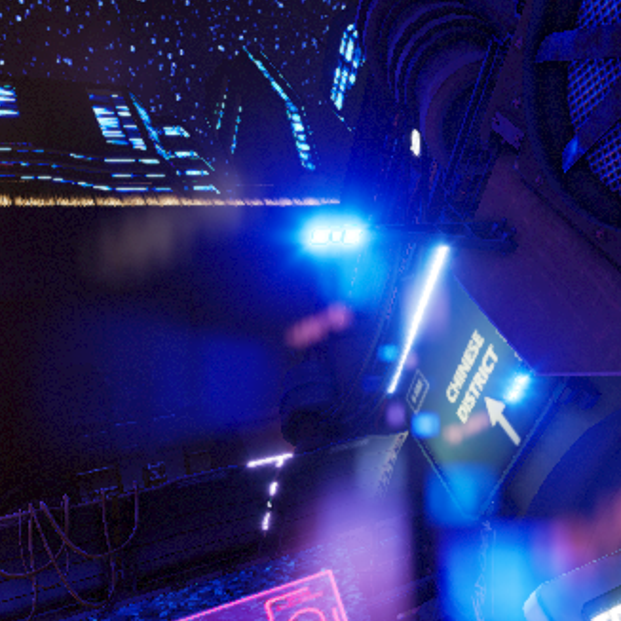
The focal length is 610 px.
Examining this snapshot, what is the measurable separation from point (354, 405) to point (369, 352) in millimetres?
6964

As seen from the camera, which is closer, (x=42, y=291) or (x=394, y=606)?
(x=394, y=606)

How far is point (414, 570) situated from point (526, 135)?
18484 millimetres

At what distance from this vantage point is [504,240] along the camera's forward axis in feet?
30.2

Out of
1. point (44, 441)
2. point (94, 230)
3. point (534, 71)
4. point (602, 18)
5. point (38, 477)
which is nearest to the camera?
point (602, 18)

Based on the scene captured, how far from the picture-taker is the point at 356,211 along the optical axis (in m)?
52.6

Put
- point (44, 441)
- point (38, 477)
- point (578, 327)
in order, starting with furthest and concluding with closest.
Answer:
point (44, 441)
point (38, 477)
point (578, 327)

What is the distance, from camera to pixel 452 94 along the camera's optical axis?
13280 millimetres

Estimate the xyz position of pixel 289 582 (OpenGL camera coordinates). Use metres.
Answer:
(-0.62, -8.55, -18.47)

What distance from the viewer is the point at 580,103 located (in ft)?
24.1

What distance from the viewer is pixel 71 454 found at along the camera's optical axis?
72.8m

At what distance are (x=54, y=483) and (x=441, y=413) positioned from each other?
54585mm

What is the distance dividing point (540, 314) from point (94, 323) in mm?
78517

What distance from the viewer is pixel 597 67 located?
7058 mm

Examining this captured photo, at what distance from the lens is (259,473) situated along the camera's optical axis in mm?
16847

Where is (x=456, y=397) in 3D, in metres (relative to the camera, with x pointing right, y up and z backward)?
(4.59, -2.76, -18.28)

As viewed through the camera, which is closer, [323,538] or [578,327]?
[578,327]

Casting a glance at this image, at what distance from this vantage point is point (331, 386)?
28340 millimetres

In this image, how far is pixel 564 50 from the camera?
7.10m

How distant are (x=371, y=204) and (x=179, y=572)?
38.2 meters

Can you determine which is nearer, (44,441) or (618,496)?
(618,496)

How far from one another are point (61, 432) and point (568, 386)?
70049mm

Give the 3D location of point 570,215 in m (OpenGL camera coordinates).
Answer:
(3.08, 1.11, -6.96)
